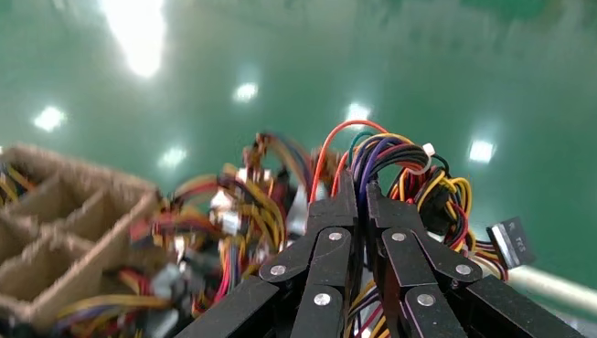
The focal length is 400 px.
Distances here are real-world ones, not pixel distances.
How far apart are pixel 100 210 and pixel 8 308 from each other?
17.5cm

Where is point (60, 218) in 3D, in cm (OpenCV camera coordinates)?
(-34.9, 7.4, 61.4)

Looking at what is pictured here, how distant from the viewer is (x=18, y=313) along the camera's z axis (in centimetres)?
39.6

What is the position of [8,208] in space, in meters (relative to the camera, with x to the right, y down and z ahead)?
(-0.375, 0.052, 0.545)

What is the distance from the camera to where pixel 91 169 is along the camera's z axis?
22.66 inches

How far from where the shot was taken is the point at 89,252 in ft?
1.543

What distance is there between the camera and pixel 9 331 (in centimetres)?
38.8

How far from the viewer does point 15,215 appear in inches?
21.76

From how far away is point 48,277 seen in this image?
49.8 cm

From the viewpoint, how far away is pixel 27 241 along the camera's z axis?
0.546 m

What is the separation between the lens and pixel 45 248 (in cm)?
49.0

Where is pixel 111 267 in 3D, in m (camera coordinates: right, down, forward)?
(-0.211, 0.112, 0.467)

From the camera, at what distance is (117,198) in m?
0.575
